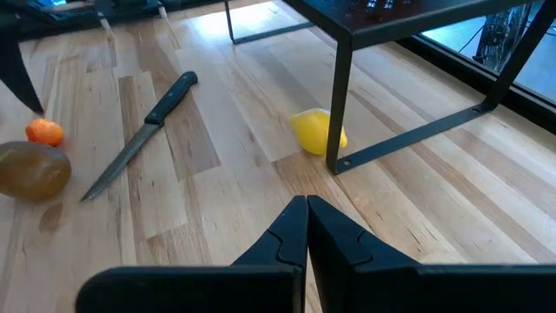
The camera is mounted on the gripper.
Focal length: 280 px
- Now find how far the surface at column 419, row 134 is from the lemon located at column 317, row 130. Answer in centimetres. Roughly is fine. Use a full sentence.
- The surface at column 419, row 134 lies at a distance from the lemon located at column 317, row 130 of about 12 cm.
- Estimate depth: the surface at column 419, row 134. Answer in centimetres. Roughly is fine. Use a full sentence.
- From where the picture was taken, the surface at column 419, row 134 is about 30 cm away.
- What distance is the lemon located at column 317, row 130 from the camera at? Answer in centimetres. Roughly is fine. Use a full sentence.
- The camera sees the lemon located at column 317, row 130 at a depth of 26 cm.
- What depth would a depth sensor at the camera report for the surface at column 230, row 95? Answer in centimetres. Roughly is fine. Use a full sentence.
- The depth of the surface at column 230, row 95 is 36 cm.
- Please tell me the depth of the surface at column 126, row 36 as seen from the camera. Answer in centimetres. Roughly is fine. Use a full sentence.
- The distance between the camera and the surface at column 126, row 36 comes out to 50 cm.
- Please give distance of the surface at column 230, row 95 from the surface at column 338, row 143. Answer in centimetres. Roughly is fine. Use a full sentence.
- The 3D distance between the surface at column 230, row 95 and the surface at column 338, row 143 comes to 18 cm.
- How far is the surface at column 126, row 36 from the surface at column 195, row 188? Answer in centimetres. Roughly is fine. Use a full sentence.
- The Euclidean distance from the surface at column 126, row 36 to the surface at column 195, row 188 measures 40 cm.
